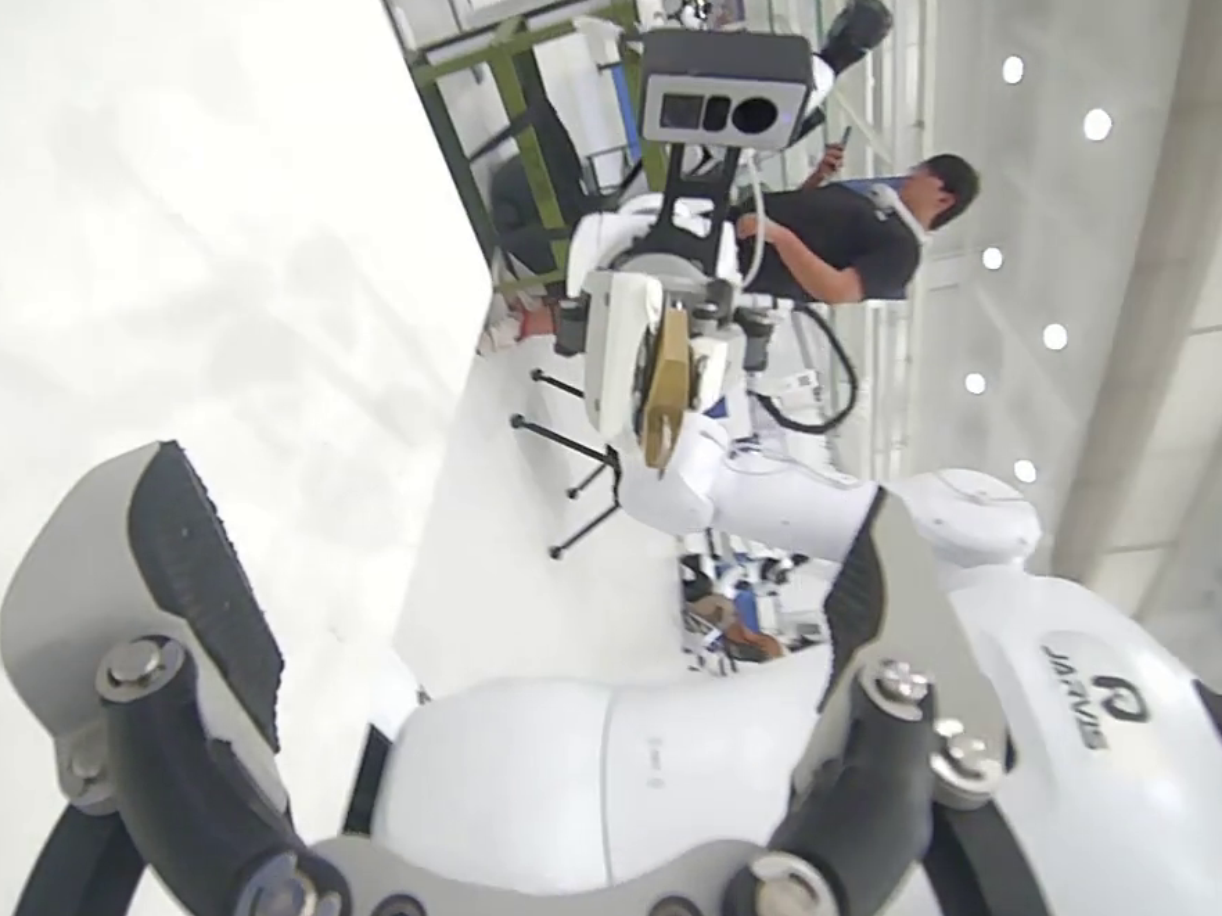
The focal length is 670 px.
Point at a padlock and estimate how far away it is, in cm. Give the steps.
Pixel: (669, 390)
Edges: (653, 470), (682, 310)
Size in pixels = sqrt((682 - 653)^2 + (470 - 310)^2) = 163 px
Physical size: about 5.3 cm
Distance from the camera = focal length * physical size / size in pixels = 670 * 5.3 / 163 = 21.8 cm
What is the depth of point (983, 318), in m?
5.601
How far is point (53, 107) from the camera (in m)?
0.286
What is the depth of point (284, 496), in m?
0.409
